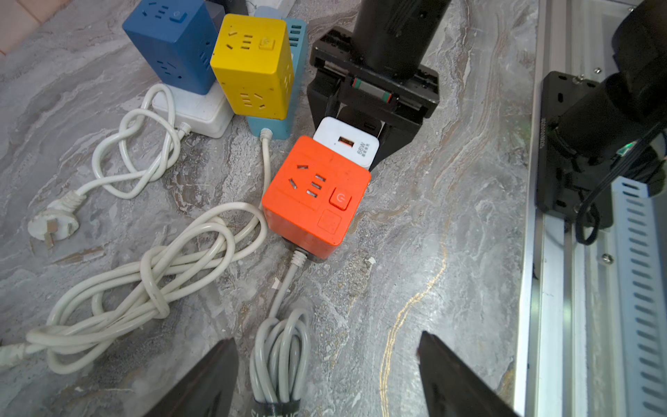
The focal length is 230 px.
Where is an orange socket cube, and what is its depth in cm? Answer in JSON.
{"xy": [311, 200], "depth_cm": 16.5}
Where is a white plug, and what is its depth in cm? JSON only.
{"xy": [346, 139], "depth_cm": 19.1}
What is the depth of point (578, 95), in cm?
29.6
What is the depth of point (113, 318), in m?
0.200
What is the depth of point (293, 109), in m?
0.280
